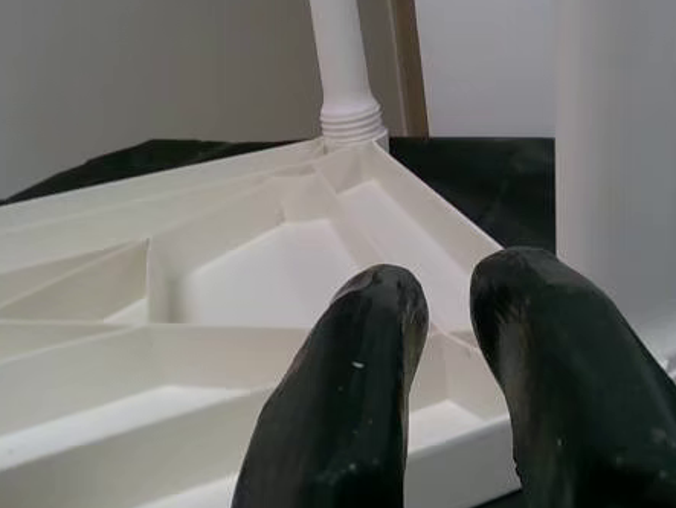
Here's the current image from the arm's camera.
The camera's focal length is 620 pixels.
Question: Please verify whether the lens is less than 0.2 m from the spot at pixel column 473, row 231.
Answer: no

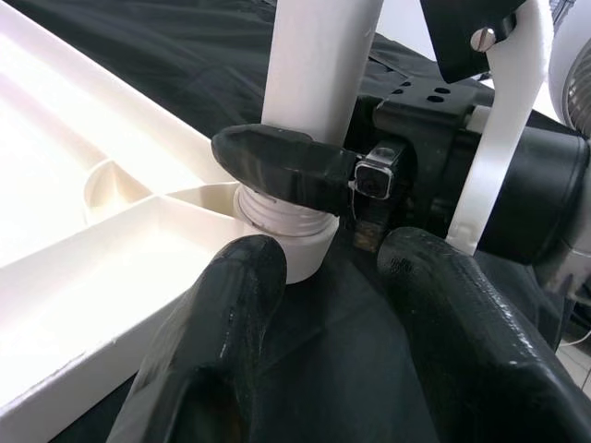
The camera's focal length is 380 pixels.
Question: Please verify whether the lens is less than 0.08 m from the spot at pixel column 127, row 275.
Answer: no

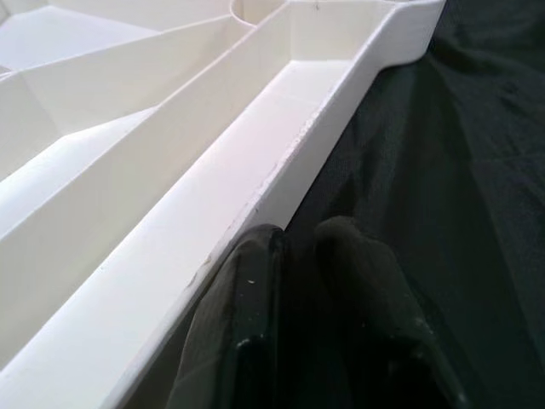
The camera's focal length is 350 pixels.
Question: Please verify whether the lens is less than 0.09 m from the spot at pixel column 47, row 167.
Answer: no

